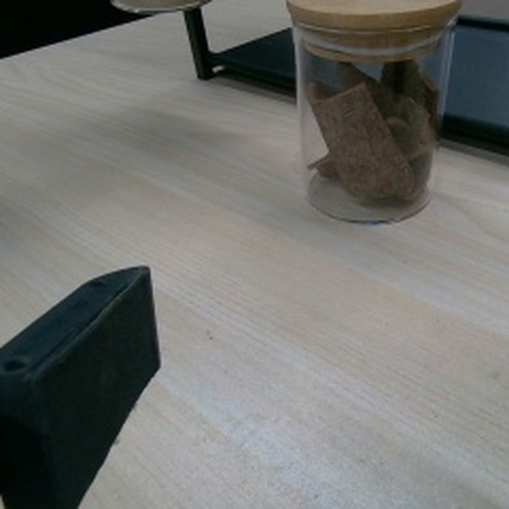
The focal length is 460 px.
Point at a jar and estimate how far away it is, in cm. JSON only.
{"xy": [370, 43], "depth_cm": 16.2}
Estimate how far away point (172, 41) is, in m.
0.450
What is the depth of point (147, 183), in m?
0.246
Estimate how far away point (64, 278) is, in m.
0.190
